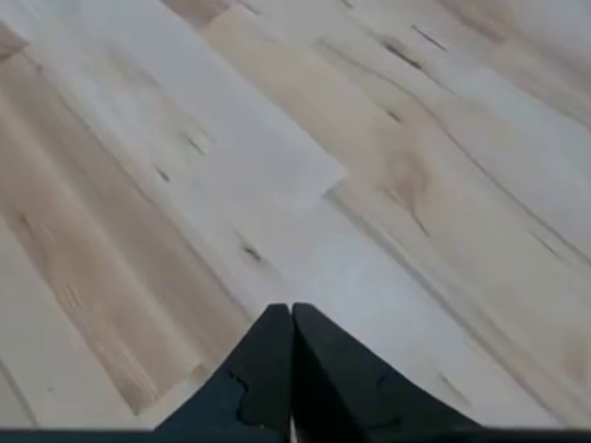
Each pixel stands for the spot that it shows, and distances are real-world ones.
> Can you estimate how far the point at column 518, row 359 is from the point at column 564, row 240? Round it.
7 cm
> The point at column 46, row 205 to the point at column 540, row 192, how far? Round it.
28 cm
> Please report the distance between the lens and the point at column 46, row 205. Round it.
29 cm
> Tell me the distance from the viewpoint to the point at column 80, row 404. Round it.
24 cm
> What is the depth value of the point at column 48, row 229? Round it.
28 cm
